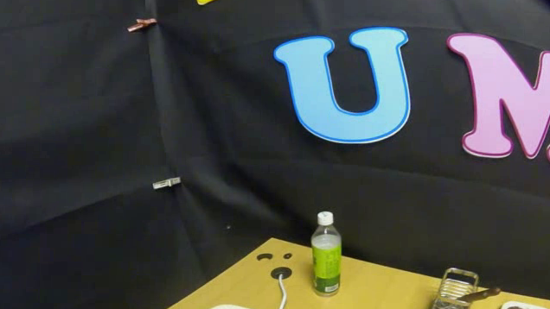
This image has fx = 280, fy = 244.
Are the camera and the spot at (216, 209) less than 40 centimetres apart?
no
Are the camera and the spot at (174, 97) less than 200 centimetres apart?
yes
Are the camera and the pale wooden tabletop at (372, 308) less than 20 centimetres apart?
no
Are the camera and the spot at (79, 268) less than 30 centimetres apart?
no
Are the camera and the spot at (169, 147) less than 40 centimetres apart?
no
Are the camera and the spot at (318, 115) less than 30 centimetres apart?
no
